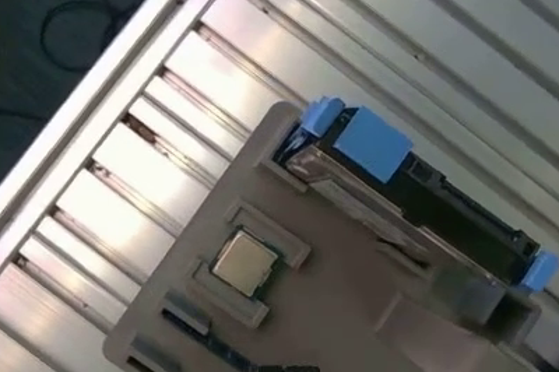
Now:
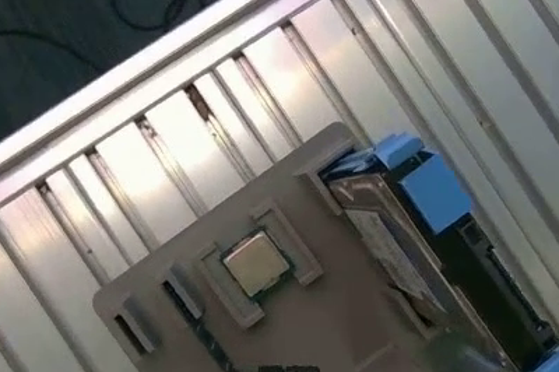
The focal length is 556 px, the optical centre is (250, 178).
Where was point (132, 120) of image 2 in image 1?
[82, 167]
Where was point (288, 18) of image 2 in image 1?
[199, 19]
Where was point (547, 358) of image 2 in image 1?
[530, 265]
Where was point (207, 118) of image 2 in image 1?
[154, 140]
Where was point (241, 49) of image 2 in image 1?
[163, 64]
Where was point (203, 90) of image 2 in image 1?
[140, 115]
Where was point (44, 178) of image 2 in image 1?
[17, 250]
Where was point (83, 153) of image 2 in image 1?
[46, 214]
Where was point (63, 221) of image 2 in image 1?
[50, 285]
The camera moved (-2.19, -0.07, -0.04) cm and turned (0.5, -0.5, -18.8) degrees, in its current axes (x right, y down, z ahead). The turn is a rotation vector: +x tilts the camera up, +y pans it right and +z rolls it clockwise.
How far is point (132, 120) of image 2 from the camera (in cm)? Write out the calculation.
Match in image 1: (82, 167)
Lens distortion: small
Corrected for the turn = (82, 167) rotated by (-0.5, 0.5, 18.8) degrees = (99, 119)
Parallax in x = 99 − 132 = -33 px
Pixels from centre = 99 − 250 = -151 px
Depth = (focal length × move right − pixels from centre × move ahead) / parallax = (556 × (-2.19) − (-151) × (-0.04)) / (-33) = (-1217.64 − 6.04) / (-33) = -1223.68 / (-33) = 37.1 cm
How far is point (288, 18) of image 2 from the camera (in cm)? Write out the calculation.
Match in image 1: (199, 19)
Lens distortion: small
Corrected for the turn = (199, 19) rotated by (-0.5, 0.5, 18.8) degrees = (257, 17)
Parallax in x = 257 − 288 = -31 px
Pixels from centre = 257 − 250 = 7 px
Depth = (focal length × move right − pixels from centre × move ahead) / parallax = (556 × (-2.19) − 7 × (-0.04)) / (-31) = (-1217.64 − (-0.28)) / (-31) = -1217.36 / (-31) = 39.3 cm
